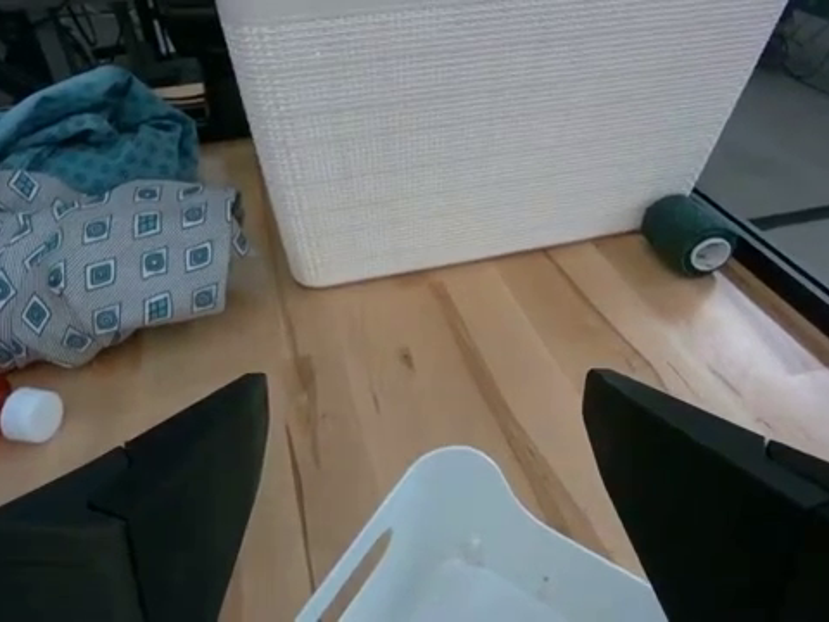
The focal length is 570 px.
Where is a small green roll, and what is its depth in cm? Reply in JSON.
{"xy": [688, 232], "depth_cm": 41.0}
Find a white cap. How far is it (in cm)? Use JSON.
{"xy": [31, 415], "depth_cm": 31.6}
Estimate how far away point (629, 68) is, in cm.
34.6
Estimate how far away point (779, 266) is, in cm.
40.6
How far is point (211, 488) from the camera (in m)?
0.077
